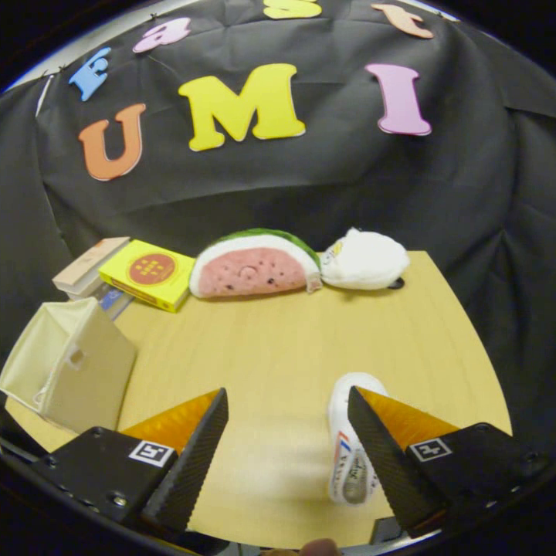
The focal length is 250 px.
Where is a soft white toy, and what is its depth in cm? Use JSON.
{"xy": [364, 261], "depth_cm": 49.4}
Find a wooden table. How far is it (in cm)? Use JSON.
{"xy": [293, 347], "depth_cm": 43.2}
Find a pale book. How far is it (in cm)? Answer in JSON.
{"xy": [89, 266], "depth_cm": 55.6}
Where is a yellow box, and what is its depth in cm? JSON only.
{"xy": [150, 274], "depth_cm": 56.7}
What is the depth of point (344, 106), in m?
0.525
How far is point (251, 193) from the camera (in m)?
0.722
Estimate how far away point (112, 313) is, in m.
0.533
